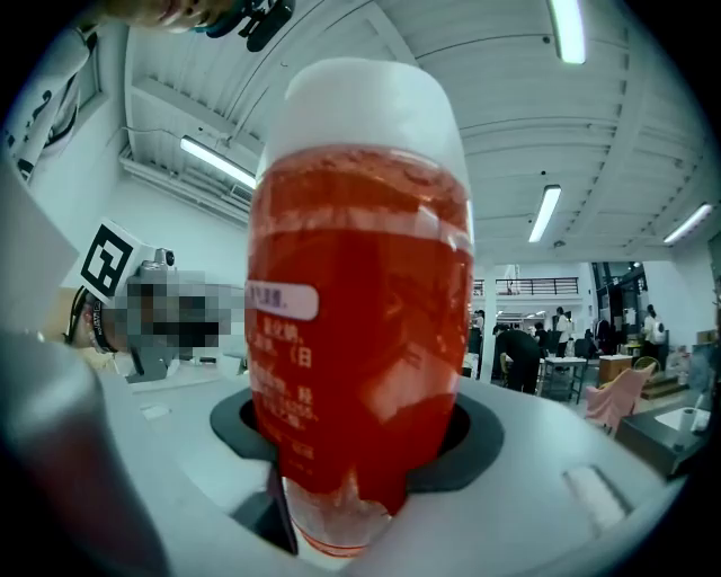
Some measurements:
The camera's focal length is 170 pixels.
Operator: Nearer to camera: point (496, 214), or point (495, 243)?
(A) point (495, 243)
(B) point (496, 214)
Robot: (B)
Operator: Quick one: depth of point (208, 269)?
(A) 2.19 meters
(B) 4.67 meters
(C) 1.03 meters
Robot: (A)
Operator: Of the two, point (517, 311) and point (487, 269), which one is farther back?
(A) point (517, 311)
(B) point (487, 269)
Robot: (A)
